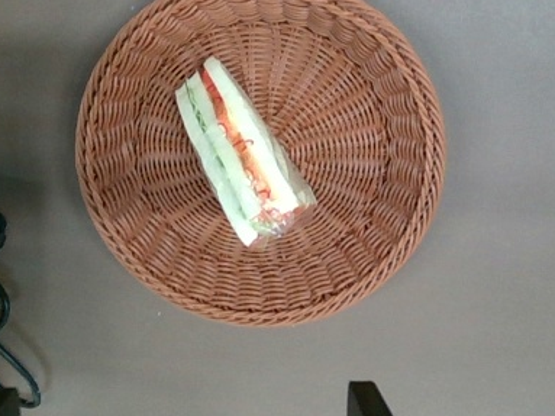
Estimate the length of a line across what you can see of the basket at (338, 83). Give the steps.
Real span ≈ 28.8 cm
Opposite edges: (77, 148), (444, 148)
Apparent span = 444 - 77 = 367 px
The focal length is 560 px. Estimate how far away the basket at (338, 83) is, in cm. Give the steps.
Distance from the camera = focal length * real span / apparent span = 560 * 28.8 / 367 = 43.9 cm
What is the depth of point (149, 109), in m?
0.480
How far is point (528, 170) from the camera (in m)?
0.498
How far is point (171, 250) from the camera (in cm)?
51.1
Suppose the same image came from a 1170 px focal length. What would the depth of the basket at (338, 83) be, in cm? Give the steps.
Distance from the camera = focal length * real span / apparent span = 1170 * 28.8 / 367 = 91.8 cm
